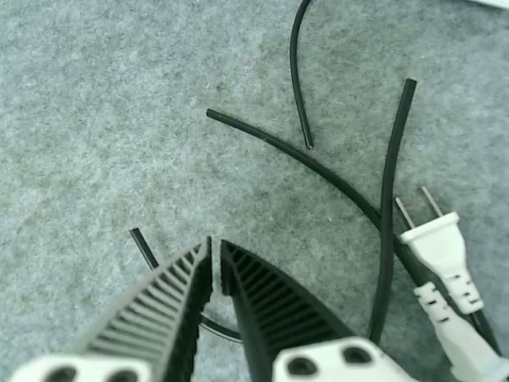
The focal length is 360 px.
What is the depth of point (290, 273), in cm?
15.4
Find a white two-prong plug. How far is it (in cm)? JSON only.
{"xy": [437, 243], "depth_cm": 13.7}
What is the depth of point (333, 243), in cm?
15.4
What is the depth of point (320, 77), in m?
0.167
